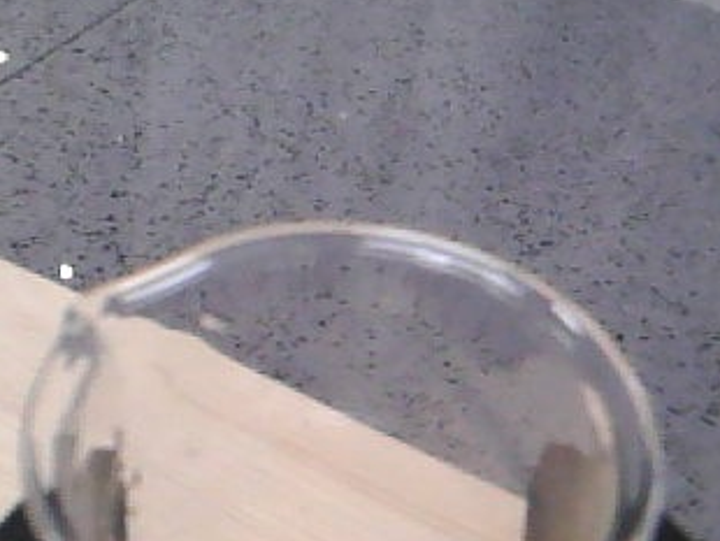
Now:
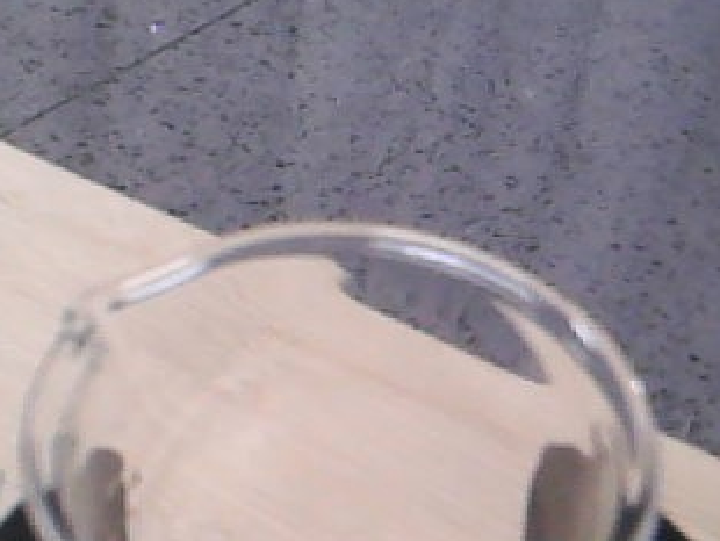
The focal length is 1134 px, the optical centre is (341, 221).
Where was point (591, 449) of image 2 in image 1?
moved
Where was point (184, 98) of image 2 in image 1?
[28, 130]
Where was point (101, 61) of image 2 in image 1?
out of view
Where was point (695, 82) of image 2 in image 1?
[491, 100]
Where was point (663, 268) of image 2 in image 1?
hidden
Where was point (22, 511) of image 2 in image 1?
on the gripper
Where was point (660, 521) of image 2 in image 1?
on the gripper
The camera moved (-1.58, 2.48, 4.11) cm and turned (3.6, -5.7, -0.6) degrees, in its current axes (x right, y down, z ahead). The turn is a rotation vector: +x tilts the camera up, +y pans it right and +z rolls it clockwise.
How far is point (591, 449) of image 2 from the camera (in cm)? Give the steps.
Same point in image 1: it moved, so can't triangulate
Depth by eye ≈ 10.1 cm
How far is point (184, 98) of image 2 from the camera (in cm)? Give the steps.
Same point in image 1: (28, 130)
Lens distortion: small
Corrected for the turn = (28, 130) rotated by (-3.6, 5.7, 0.6) degrees = (148, 200)
Parallax in y = 200 - 98 = 102 px
Pixels from centre = 200 - 221 = -21 px
Depth = (focal length · move down - pixels from centre · move ahead) / parallax = (1134 · 2.48 - (-21) · 4.11) / 102 = (2812.32 - (-86.31)) / 102 = 2898.63 / 102 = 28.4 cm
